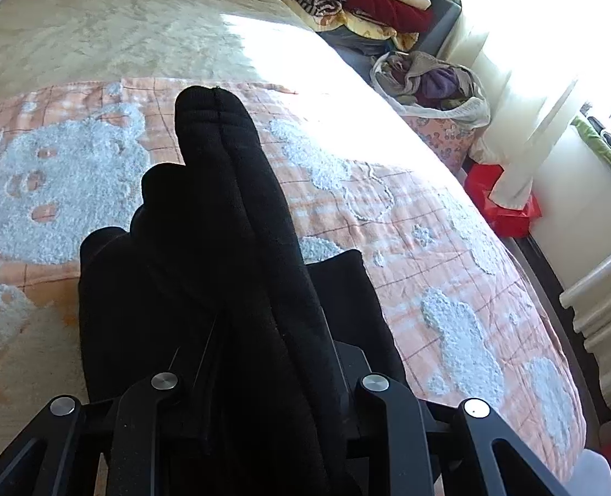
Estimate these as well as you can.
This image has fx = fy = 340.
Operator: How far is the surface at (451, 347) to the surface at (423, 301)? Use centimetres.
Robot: About 5.9 centimetres.
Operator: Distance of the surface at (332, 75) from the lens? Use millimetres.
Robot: Roughly 646 millimetres.
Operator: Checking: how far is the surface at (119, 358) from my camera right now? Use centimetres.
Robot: 17.6 centimetres.
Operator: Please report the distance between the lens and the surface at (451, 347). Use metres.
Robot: It's about 0.320 metres away.
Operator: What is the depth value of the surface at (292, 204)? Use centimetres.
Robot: Maybe 36.3 centimetres.
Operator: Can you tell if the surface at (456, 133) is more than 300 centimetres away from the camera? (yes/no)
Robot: No
